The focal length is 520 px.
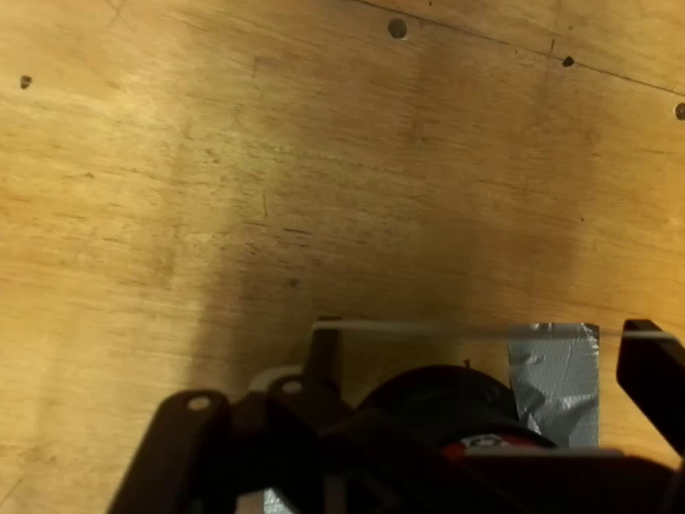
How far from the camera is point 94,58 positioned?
0.241m

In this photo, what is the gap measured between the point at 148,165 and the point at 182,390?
0.333ft

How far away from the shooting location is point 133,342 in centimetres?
23.8

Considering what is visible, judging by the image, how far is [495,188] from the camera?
0.843 feet

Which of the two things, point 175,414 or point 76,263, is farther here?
point 76,263

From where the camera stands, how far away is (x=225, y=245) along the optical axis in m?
0.244

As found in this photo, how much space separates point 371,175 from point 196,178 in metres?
0.080

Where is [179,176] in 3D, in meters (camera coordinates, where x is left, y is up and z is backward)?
(0.073, 0.036, -0.243)

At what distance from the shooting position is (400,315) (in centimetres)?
25.0

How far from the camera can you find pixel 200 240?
243 millimetres

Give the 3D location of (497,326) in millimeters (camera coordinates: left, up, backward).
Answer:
(-77, -35, -255)

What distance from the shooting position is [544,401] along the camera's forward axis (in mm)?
255

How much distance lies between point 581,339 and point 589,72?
0.139m

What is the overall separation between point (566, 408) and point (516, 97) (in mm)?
160

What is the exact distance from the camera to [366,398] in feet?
0.808

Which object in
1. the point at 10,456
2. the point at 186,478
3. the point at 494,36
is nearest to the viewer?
the point at 186,478

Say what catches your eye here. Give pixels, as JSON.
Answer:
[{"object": "thin pale rubber band", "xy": [387, 325]}]

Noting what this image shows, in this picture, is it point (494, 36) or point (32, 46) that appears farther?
point (494, 36)
